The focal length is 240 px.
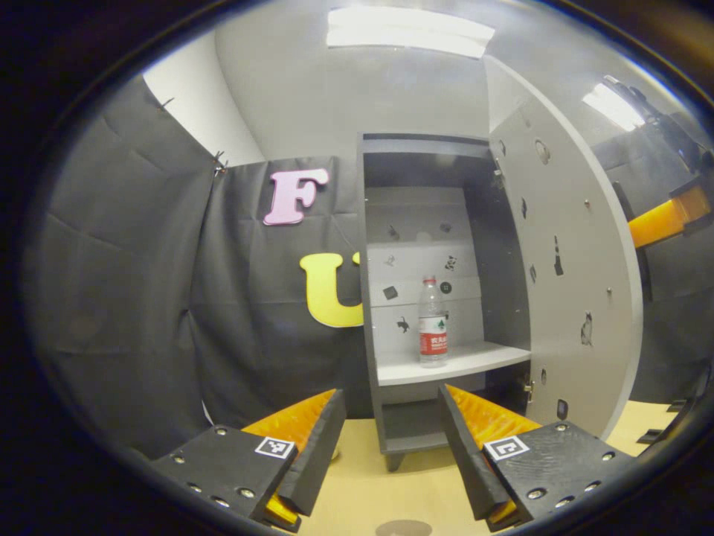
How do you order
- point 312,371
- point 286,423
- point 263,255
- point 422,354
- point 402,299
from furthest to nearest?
1. point 263,255
2. point 312,371
3. point 402,299
4. point 422,354
5. point 286,423

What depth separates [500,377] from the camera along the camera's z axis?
21.03 inches

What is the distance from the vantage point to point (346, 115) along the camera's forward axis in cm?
199.6

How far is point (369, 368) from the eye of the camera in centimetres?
41.5

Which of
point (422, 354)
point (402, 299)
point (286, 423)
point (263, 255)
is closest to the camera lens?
point (286, 423)

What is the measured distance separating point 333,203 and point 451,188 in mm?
531

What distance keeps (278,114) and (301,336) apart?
95.84 inches

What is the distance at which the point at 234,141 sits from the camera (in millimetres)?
1796

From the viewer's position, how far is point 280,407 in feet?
2.703

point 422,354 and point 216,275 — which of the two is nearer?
point 422,354

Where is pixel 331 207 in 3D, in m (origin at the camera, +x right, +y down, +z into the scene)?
(-0.123, -0.313, 1.056)

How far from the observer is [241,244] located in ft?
3.193

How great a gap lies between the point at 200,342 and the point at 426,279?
971 millimetres

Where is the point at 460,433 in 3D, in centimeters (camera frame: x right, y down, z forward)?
(4.3, 8.7, 7.6)

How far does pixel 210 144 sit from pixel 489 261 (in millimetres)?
2119

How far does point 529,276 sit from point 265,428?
55.3 cm

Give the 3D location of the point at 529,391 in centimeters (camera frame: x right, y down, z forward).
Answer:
(39.5, 33.7, 37.9)

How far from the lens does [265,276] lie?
0.940 meters

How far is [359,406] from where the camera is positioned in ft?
2.630

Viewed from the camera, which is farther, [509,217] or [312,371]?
[312,371]

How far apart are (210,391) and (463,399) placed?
113.9cm

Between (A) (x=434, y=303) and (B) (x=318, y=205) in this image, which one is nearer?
(A) (x=434, y=303)

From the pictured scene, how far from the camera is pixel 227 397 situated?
0.813 meters
